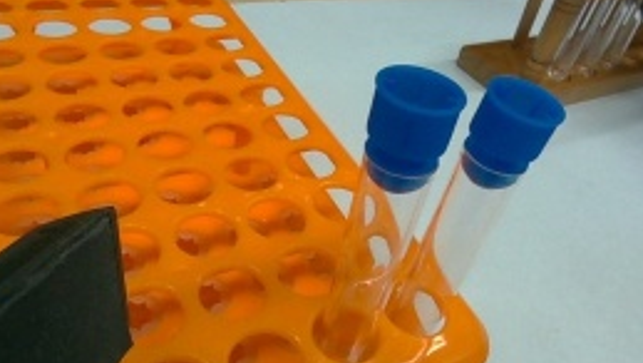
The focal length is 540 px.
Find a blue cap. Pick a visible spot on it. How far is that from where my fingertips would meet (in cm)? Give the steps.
Where the fingertips would meet: at (383, 245), depth ≈ 11.4 cm
Blue cap: at (517, 118), depth ≈ 10.3 cm
Ahead = object depth - fingertip depth = 10.3 - 11.4 = -1.1 cm
Right of the fingertips ≈ 2.5 cm
Down from the fingertips ≈ -2.5 cm
Total distance = √(ahead² + right² + down²) = √((-1.1)² + 2.5² + (-2.5)²) = 3.7 cm
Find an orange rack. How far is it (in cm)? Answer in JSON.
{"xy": [127, 105], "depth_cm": 19.9}
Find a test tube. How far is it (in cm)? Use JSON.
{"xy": [420, 100], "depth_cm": 9.2}
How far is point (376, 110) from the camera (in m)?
0.10
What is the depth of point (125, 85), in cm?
21.7
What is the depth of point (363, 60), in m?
0.36
